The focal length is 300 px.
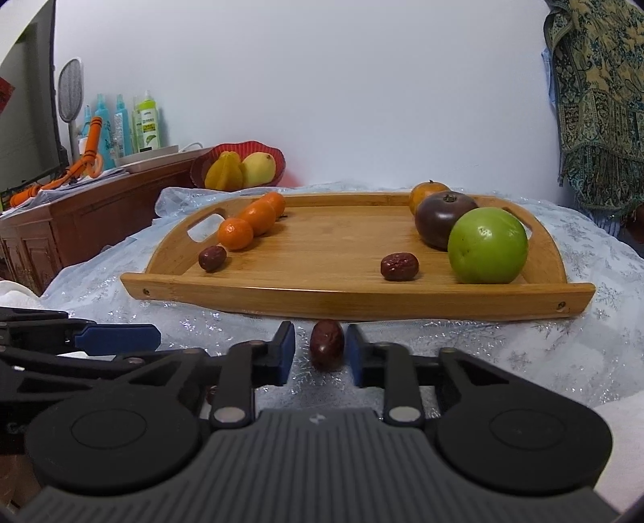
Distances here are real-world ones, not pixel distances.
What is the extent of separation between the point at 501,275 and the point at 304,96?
2.222 feet

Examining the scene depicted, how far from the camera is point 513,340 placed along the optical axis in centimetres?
15.8

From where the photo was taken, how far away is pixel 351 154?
0.71 meters

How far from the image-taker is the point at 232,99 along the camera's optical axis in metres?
0.72

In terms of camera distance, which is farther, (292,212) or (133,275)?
(292,212)

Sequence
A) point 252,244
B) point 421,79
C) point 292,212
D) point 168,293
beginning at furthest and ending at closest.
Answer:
point 421,79 > point 292,212 > point 252,244 > point 168,293

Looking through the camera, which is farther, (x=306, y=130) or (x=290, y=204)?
(x=306, y=130)

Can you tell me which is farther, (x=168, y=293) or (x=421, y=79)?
(x=421, y=79)

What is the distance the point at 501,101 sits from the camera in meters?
0.56

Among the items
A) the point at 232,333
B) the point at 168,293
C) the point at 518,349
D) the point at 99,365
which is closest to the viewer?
the point at 99,365

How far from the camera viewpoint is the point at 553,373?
0.419 ft

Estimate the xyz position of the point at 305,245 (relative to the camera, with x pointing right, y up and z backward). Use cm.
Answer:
(-1.4, 1.3, -29.6)

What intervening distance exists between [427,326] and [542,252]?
0.13 metres

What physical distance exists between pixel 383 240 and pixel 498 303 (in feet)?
0.47

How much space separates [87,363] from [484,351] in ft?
0.66

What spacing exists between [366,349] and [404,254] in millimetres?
129

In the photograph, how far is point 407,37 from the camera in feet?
1.81

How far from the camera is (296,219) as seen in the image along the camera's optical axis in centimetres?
37.6

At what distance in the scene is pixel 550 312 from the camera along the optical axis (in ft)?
0.52

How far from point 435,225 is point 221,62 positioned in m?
0.77

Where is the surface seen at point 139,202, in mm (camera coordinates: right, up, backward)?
(-353, 110, -508)

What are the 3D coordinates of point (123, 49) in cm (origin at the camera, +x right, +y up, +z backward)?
(-70.3, 74.6, -70.2)

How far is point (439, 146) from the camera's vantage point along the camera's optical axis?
0.65 metres
